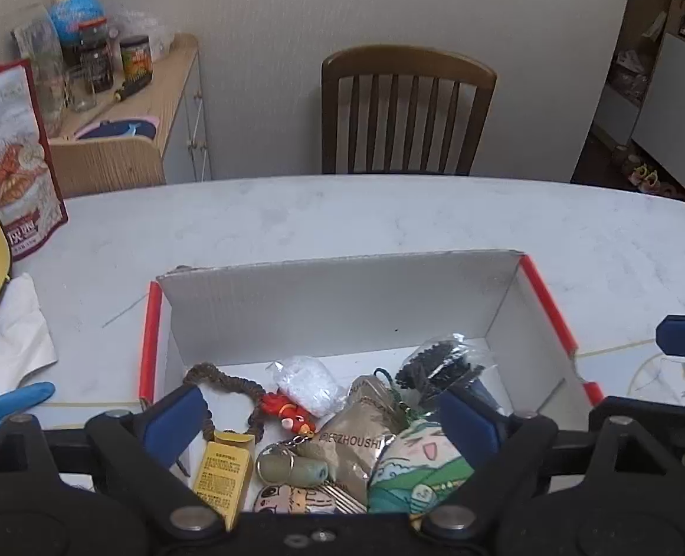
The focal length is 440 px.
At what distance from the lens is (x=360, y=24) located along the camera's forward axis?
98.6 centimetres

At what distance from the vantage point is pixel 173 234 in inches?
18.45

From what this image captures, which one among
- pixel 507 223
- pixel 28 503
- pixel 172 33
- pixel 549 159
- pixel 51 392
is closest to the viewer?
pixel 28 503

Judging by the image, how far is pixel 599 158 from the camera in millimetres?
2392

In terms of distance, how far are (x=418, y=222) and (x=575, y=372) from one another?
0.954 feet

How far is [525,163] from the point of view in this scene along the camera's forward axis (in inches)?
54.41

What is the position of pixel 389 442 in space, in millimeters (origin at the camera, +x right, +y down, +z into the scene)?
(31, 106, 271)

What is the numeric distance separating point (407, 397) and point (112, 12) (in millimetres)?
1034

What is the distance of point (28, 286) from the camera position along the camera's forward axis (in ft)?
1.27

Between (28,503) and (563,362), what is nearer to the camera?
(28,503)

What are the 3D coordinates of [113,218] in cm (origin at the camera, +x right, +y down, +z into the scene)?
(-27.8, -7.4, 48.3)

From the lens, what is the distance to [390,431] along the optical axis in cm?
27.9

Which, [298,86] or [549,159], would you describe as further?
[549,159]

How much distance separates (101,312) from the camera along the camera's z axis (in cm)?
38.3

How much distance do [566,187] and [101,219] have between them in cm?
66.3

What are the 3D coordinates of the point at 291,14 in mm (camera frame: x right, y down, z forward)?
(-120, -648, 937)

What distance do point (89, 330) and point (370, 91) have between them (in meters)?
0.91

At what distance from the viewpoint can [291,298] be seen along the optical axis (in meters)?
0.32

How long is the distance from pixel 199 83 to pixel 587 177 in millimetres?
2149

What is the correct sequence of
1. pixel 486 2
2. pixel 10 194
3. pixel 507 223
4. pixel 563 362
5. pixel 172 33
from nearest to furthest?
1. pixel 563 362
2. pixel 10 194
3. pixel 507 223
4. pixel 172 33
5. pixel 486 2

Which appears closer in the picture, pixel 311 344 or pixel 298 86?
pixel 311 344

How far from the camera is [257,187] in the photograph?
539 mm

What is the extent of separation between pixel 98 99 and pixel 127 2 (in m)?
0.36
